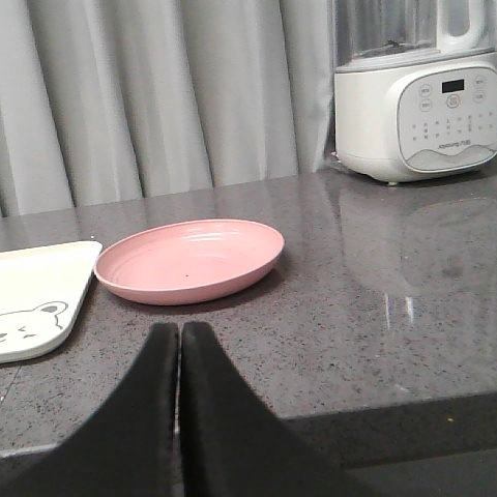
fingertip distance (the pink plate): 445 mm.
